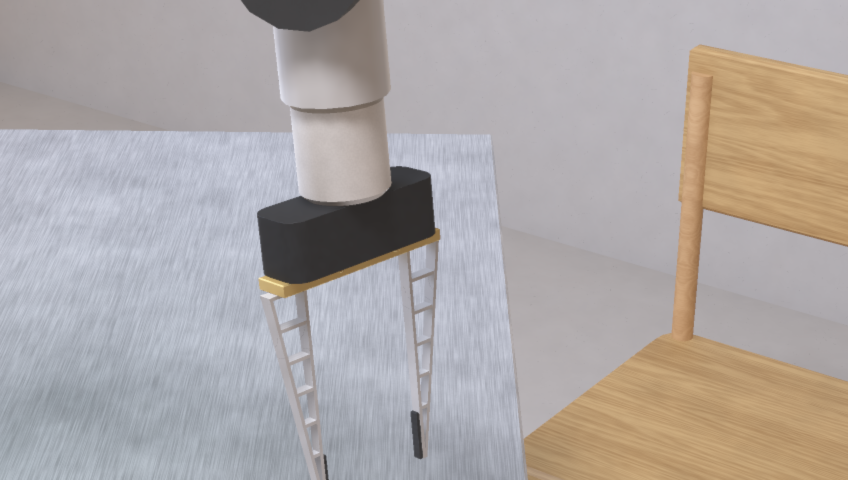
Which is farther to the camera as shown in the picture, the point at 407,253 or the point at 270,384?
the point at 270,384

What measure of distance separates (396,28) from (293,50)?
3028 mm

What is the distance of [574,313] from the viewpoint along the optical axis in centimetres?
339.8

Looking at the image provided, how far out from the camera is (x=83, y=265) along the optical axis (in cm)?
132.0

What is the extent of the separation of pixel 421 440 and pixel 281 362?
0.10m

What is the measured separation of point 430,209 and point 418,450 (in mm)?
126

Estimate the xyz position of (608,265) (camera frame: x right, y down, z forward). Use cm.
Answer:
(37.6, 5.2, 360.1)

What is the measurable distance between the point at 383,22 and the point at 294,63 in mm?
44

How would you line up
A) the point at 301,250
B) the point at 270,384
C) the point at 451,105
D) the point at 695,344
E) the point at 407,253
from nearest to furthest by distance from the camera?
the point at 301,250, the point at 407,253, the point at 270,384, the point at 695,344, the point at 451,105

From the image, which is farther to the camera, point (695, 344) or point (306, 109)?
point (695, 344)

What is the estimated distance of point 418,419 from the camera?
2.836ft

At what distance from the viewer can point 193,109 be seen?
13.825ft

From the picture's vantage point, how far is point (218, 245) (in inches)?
53.40

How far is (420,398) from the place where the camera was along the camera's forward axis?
862 mm

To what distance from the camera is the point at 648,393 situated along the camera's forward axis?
2.16m

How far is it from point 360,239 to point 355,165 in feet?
0.12

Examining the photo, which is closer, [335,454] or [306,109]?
[306,109]

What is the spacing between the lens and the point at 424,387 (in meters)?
0.87

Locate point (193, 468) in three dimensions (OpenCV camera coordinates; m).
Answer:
(-0.138, 0.137, 1.059)

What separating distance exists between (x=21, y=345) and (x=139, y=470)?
19.0cm

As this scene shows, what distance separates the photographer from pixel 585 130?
3572 millimetres

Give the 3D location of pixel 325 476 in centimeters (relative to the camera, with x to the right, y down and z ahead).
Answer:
(-4.6, 11.1, 83.0)

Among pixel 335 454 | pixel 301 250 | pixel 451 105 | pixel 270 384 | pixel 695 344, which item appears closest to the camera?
pixel 301 250
